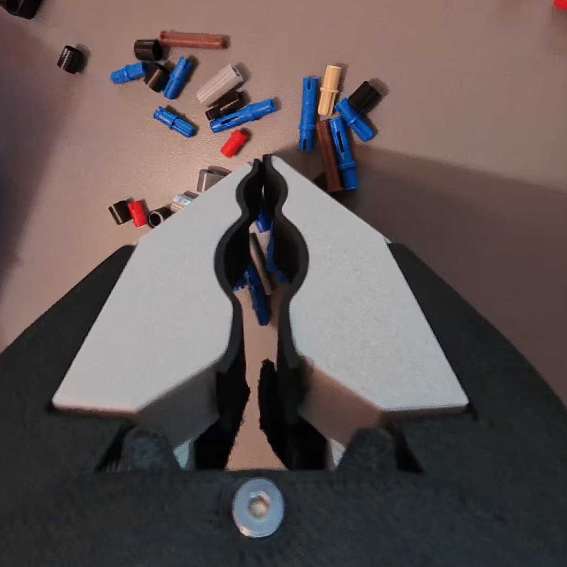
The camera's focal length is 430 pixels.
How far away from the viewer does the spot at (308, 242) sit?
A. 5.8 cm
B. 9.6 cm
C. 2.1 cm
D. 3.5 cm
B.

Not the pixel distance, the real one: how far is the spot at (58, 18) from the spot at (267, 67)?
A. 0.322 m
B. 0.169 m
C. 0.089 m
C.

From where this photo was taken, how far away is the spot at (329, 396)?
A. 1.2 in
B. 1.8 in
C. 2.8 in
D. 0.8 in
C.

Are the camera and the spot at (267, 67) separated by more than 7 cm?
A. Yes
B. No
A.

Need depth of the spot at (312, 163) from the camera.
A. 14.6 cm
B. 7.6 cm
A.

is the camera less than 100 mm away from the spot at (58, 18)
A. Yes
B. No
B.

